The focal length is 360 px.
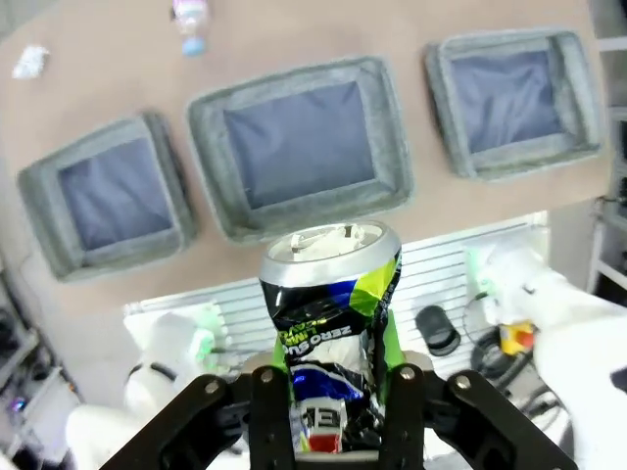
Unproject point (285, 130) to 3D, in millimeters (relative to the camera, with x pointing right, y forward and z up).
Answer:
(-48, 515, 166)

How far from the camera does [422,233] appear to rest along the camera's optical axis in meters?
0.589

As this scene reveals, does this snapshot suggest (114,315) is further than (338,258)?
Yes

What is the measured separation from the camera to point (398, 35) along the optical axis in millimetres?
474

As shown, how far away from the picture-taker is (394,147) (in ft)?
1.646

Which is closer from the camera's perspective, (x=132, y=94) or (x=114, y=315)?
(x=132, y=94)

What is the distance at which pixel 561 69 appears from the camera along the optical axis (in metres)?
0.453

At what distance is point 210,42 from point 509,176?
497mm

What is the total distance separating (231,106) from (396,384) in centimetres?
48.5

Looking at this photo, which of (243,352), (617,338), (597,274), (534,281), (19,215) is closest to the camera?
(617,338)

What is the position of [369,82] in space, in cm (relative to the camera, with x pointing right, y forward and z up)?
(7.7, 48.3, 23.2)

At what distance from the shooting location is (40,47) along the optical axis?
41.6cm

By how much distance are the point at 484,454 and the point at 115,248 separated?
25.08 inches

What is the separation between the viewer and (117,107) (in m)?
0.488

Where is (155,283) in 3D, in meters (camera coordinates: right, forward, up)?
(-0.297, 0.602, -0.077)

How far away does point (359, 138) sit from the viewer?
1.715ft

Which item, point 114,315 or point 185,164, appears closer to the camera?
point 185,164

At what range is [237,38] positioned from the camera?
0.466 m

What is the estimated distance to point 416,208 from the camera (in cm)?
57.3

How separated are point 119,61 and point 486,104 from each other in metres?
0.603

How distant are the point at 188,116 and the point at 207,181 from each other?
3.68 inches

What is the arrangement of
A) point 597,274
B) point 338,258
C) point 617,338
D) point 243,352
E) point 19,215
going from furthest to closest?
point 597,274 > point 19,215 > point 243,352 > point 617,338 > point 338,258

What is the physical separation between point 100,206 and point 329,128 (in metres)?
0.412
